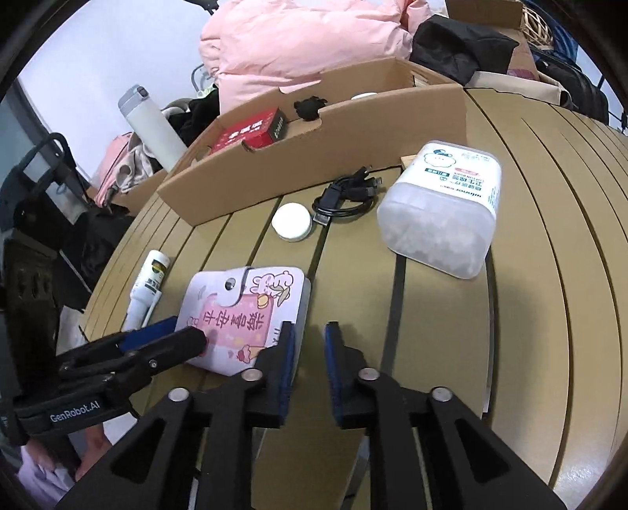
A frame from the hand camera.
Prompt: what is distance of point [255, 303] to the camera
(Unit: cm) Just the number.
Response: 14.4

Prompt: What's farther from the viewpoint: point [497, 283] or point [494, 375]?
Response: point [497, 283]

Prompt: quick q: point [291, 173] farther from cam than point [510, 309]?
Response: yes

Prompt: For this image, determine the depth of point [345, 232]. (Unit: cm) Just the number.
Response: 17.2

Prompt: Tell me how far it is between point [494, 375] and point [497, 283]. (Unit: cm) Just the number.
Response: 5.4

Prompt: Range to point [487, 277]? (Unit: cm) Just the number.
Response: 11.4

